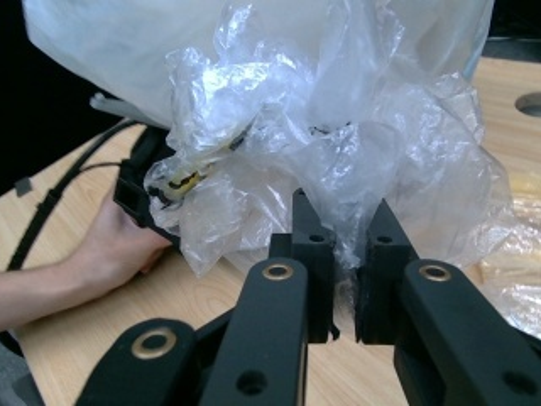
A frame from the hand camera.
Query: What distance separates point [535, 278] from point [381, 104]? Answer in inches. Tell me briefly.
Result: Somewhere around 8.5in.
Query: What distance separates point [325, 271] from point [103, 229]? Answer in inches. Tell me briefly.
Result: Somewhere around 11.1in.
Query: What distance separates point [420, 198] from point [112, 220]? Answer in inches. Tell me briefly.
Result: Somewhere around 10.9in.
Query: Is point [420, 198] less than 2in away from where the picture was taken?
Result: No.
Query: Please tell me whether point [381, 104] or point [511, 29] is farther from the camera. Tell me briefly.
Result: Looks like point [511, 29].
